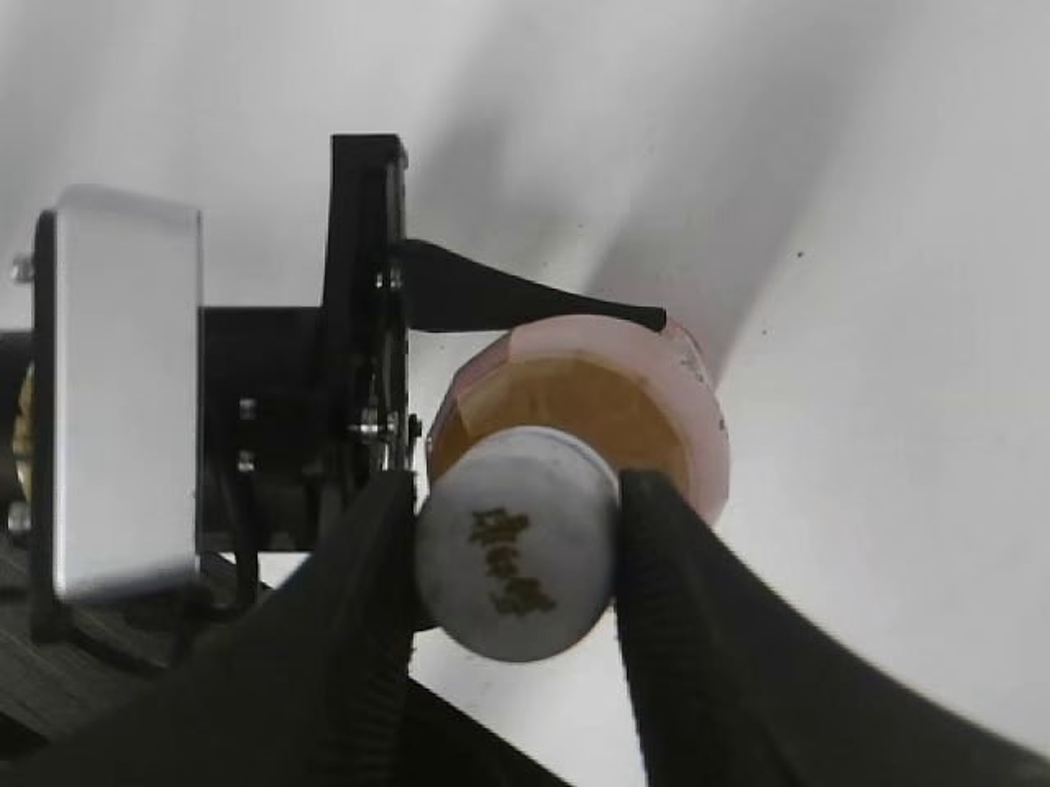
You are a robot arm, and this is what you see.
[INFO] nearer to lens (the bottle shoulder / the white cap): The white cap.
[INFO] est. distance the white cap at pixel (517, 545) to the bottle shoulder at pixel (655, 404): 5.2 centimeters.
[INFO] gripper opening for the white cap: 2.6 centimeters.
